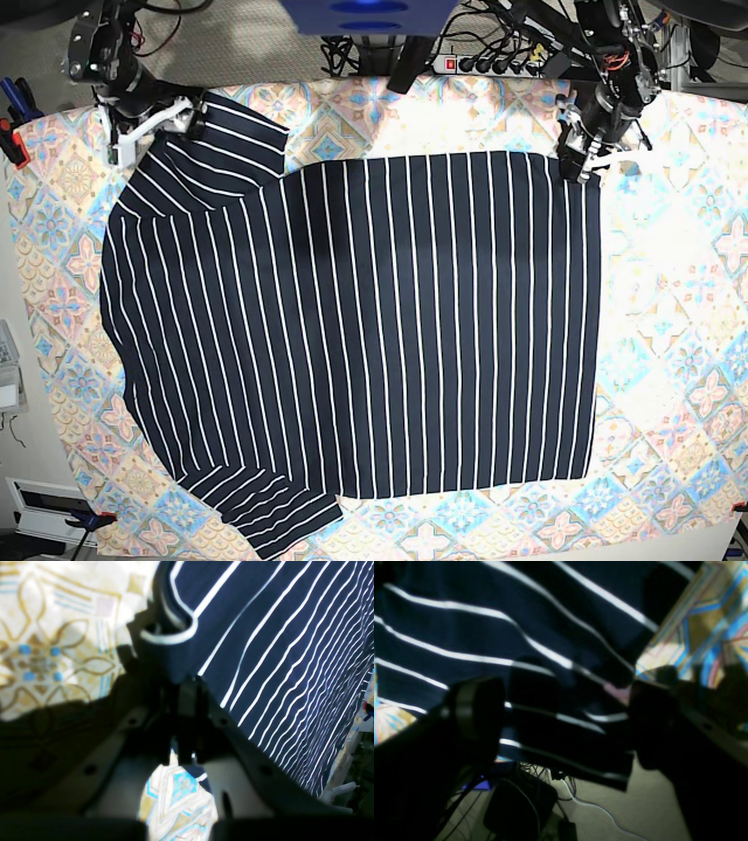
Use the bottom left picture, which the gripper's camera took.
Question: Estimate the real-world distance between the shirt at (280, 658) and the spot at pixel (133, 582).
Answer: As the crow flies, the shirt at (280, 658) to the spot at pixel (133, 582) is 143 mm.

Question: Is the shirt at (280, 658) less than 100 mm out from the lens? Answer yes or no.
Answer: No.

Question: Distance from the spot at pixel (150, 613) to the spot at pixel (11, 622)?
Answer: Measured point to point, the spot at pixel (11, 622) and the spot at pixel (150, 613) are 47 mm apart.

Question: Find the distance between the spot at pixel (150, 613) and the camera.
Answer: The camera sees the spot at pixel (150, 613) at a depth of 88 mm.

Question: Tell me how far into the scene the spot at pixel (44, 572) sits, measured from the camera.
Answer: The distance between the camera and the spot at pixel (44, 572) comes out to 65 mm.

Question: Do you think the spot at pixel (147, 608) or the spot at pixel (11, 622) is closer to the camera?
Answer: Out of the spot at pixel (147, 608) and the spot at pixel (11, 622), closest to the camera is the spot at pixel (11, 622).

Question: How far is the spot at pixel (59, 593) from where the picture was taken?
Answer: The spot at pixel (59, 593) has a depth from the camera of 68 mm.

